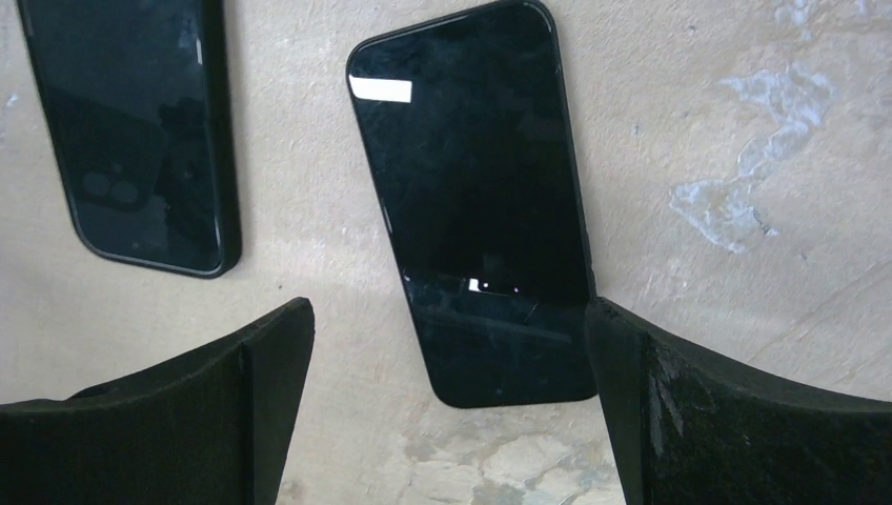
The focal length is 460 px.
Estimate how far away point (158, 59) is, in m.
0.16
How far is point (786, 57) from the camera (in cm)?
13.4
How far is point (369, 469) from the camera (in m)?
0.23
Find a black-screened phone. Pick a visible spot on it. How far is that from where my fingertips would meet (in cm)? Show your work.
Where the fingertips would meet: pixel (449, 306), depth: about 15.0 cm
Black-screened phone: pixel (457, 79), depth: about 14.7 cm
Forward = object depth - fingertip depth = 14.7 - 15.0 = -0.3 cm
Right of the fingertips: about 0.2 cm
Down from the fingertips: about -7.3 cm
Total distance = sqrt(forward^2 + right^2 + down^2) = sqrt((-0.3)^2 + 0.2^2 + (-7.3)^2) = 7.3 cm
